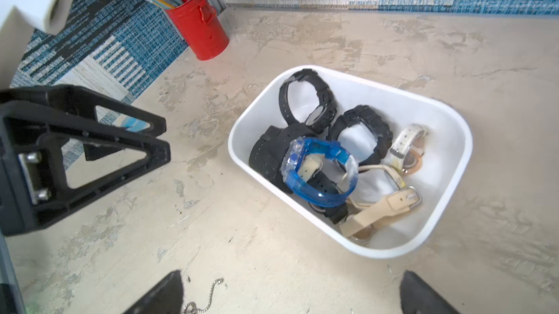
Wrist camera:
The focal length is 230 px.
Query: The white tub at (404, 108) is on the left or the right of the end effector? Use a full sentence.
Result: For alignment with the white tub at (404, 108), the direction of travel is right.
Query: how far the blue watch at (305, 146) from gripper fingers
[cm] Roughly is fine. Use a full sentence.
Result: From the fingertips, the distance to the blue watch at (305, 146) comes to 16 cm.
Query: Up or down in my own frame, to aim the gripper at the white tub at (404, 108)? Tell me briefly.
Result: You'd move up.
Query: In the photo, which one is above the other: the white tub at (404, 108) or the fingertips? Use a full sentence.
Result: The white tub at (404, 108) appears above the fingertips in the photo.
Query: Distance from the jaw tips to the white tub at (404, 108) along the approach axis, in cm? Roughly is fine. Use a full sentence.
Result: Depth-wise, along the approach, the white tub at (404, 108) lies in front of the fingers by 19 cm.
